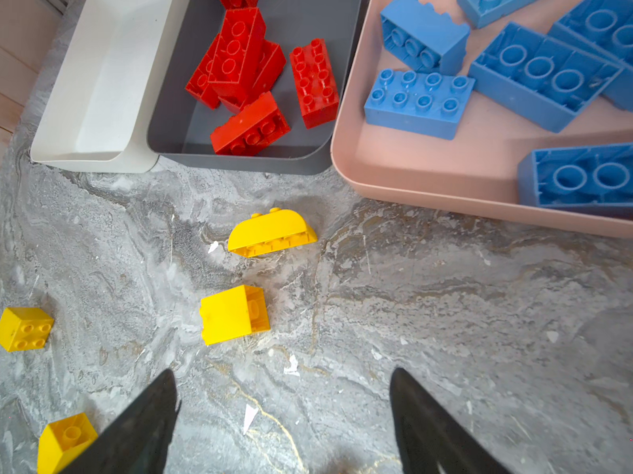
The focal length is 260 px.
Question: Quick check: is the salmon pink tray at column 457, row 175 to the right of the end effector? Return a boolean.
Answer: True

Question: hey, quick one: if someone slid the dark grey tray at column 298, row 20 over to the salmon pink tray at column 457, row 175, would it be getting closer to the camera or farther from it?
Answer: Closer

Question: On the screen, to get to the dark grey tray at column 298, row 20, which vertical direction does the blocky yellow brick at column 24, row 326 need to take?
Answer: Up

